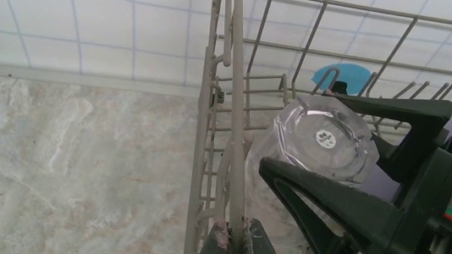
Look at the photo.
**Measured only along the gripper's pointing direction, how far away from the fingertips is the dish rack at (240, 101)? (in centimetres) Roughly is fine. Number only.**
5

